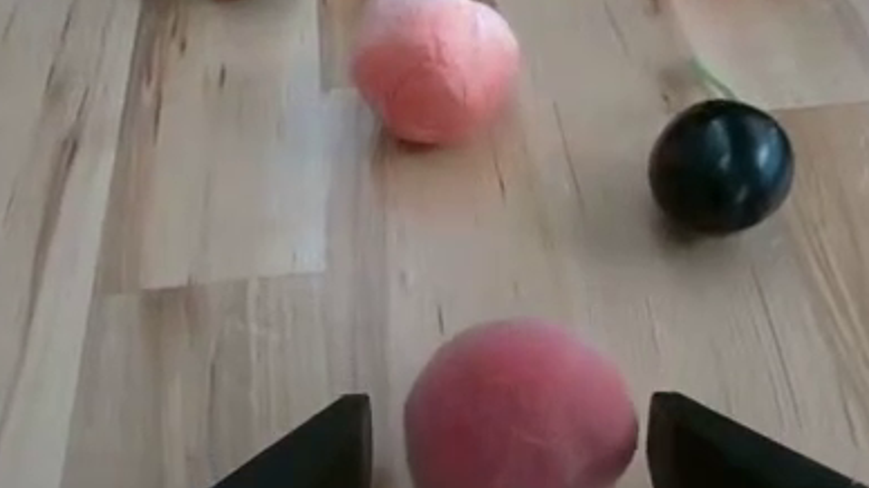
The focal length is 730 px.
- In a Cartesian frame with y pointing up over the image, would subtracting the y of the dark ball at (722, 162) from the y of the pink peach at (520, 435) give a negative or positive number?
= negative
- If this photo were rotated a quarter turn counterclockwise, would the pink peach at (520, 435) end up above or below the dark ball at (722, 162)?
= below
